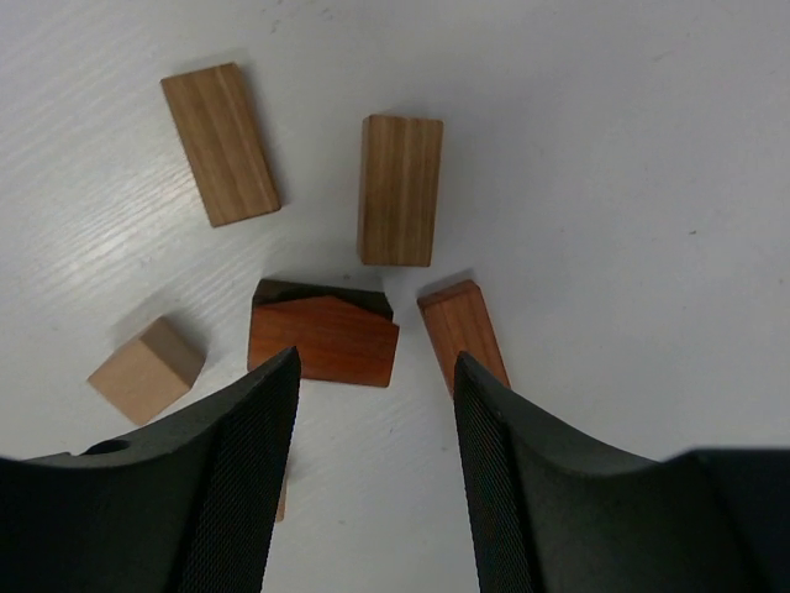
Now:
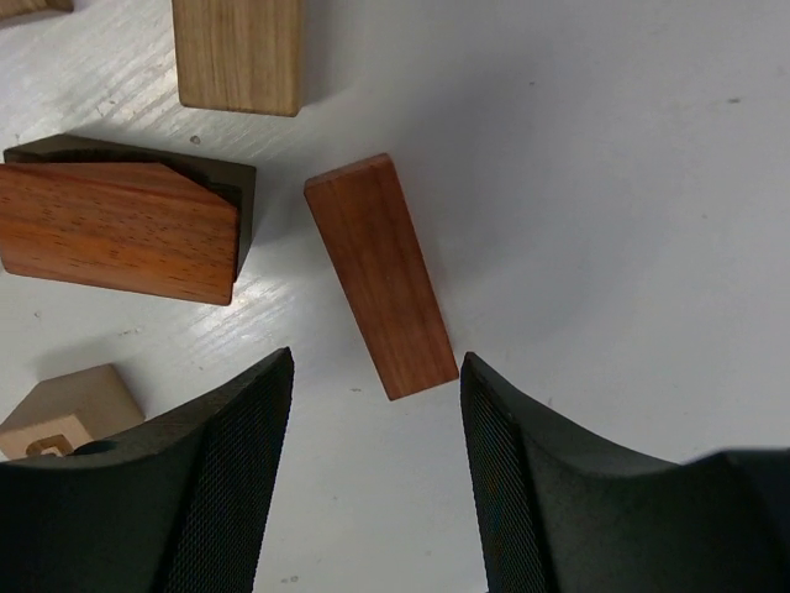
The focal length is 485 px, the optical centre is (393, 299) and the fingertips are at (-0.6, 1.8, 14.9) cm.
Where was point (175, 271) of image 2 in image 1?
[357, 366]
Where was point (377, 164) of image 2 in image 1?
[469, 290]
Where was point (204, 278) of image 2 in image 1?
[374, 370]
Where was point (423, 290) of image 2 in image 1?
[498, 369]
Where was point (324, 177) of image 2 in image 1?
[433, 298]
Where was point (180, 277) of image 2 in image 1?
[359, 370]
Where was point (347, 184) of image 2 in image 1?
[450, 304]
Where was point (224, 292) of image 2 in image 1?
[385, 378]
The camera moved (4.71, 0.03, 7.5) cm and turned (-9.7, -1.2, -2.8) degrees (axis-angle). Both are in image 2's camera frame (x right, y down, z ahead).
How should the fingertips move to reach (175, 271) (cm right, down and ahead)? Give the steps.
Match in image 1: (357, 366)
Lens distortion: small
Corrected for the turn = (357, 366) rotated by (9.7, 1.2, 2.8) degrees = (366, 282)
Shift in x = 366 - 175 = 191 px
Pixels from centre = 366 - 393 = -27 px
Depth = (focal length * move right - pixels from centre * move ahead) / shift = (485 * 4.71 - (-27) * 7.5) / 191 = (2284.35 - (-202.5)) / 191 = 2486.85 / 191 = 13.0 cm
Right of the camera = (x - centre x) * depth / focal length = (175 - 393) * 13.0 / 485 = -5.8 cm
Down from the camera = (y - centre y) * depth / focal length = (271 - 299) * 13.0 / 485 = -0.8 cm
Offset = (right, down, depth) - fingertips = (-5.8, -0.8, 13.0) - (-0.6, 1.8, 14.9) = (-5.2, -2.6, -1.9) cm
Would the fingertips close on that exact spot? no
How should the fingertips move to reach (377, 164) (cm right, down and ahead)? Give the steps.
Match in image 1: (469, 290)
Lens distortion: small
Corrected for the turn = (469, 290) rotated by (9.7, 1.2, 2.8) degrees = (483, 211)
Shift in x = 483 - 377 = 106 px
Pixels from centre = 483 - 393 = 90 px
Depth = (focal length * move right - pixels from centre * move ahead) / shift = (485 * 4.71 - 90 * 7.5) / 106 = (2284.35 - 675) / 106 = 1609.35 / 106 = 15.2 cm
Right of the camera = (x - centre x) * depth / focal length = (377 - 393) * 15.2 / 485 = -0.5 cm
Down from the camera = (y - centre y) * depth / focal length = (164 - 299) * 15.2 / 485 = -4.2 cm
Offset = (right, down, depth) - fingertips = (-0.5, -4.2, 15.2) - (-0.6, 1.8, 14.9) = (0.1, -6.0, 0.3) cm
Would the fingertips close on that exact spot? no
